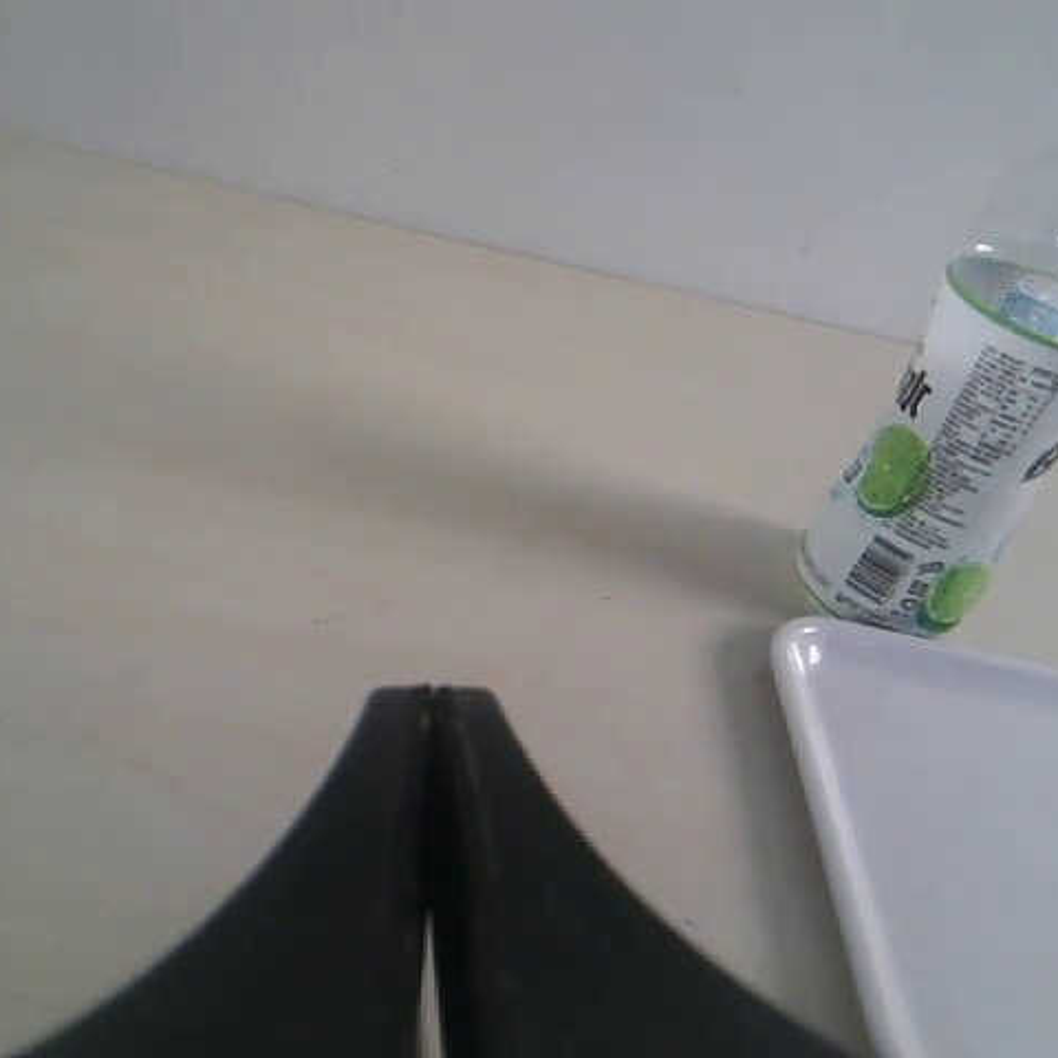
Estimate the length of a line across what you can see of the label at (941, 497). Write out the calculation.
Real size ≈ 13.5 cm
Endpoints: (873, 623), (1048, 304)
Apparent size = √((1048 − 873)² + (623 − 304)²) = 364 px
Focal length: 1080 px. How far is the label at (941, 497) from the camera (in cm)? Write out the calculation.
Depth = focal length × real size / apparent size = 1080 × 13.5 / 364 = 40.1 cm
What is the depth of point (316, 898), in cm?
7.3
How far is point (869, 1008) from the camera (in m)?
0.30
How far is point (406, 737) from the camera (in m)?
0.10
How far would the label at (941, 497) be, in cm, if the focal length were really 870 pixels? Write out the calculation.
Depth = focal length × real size / apparent size = 870 × 13.5 / 364 = 32.3 cm
